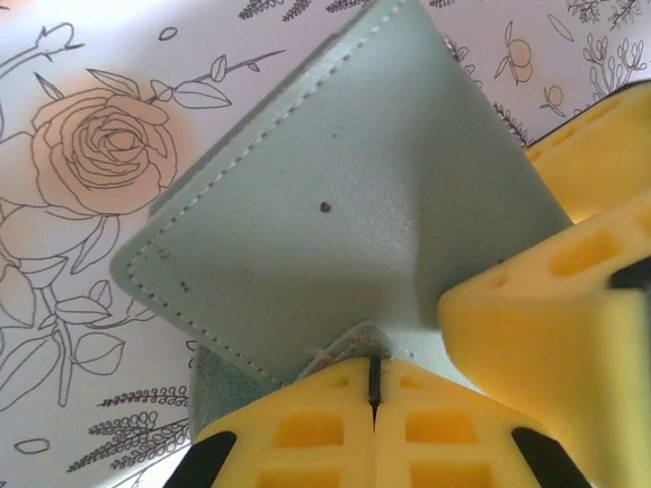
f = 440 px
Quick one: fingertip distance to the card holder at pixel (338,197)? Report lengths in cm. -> 4.2
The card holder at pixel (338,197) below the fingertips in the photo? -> no
